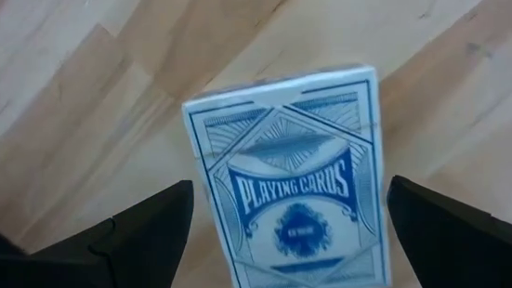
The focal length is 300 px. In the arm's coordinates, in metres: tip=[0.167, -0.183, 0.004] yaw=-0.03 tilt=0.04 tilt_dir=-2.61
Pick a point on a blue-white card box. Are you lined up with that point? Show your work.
Blue-white card box: pixel (280, 136)
Spot straight below the gripper: (291, 190)
Offset right in the image ≈ -0.005 m
Offset up in the image ≈ 0.022 m
Image right, in the arm's axes = (cos(yaw), sin(yaw)) = (cos(-0.03), sin(-0.03)) = (1.000, -0.030)
Image up, in the arm's axes = (-sin(yaw), cos(yaw)) = (0.030, 1.000)
Move = offset right · image right + offset up · image up = -0.005 · (1.000, -0.030) + 0.022 · (0.030, 1.000) = (-0.004, 0.022) m
New position = tip + move = (0.167, -0.183) + (-0.004, 0.022) = (0.163, -0.161) m
Distance to move = √((-0.004)² + 0.022²) = 0.022 m
Lined up (within 0.02 m)? 0.022 ≥ 0.02, so no
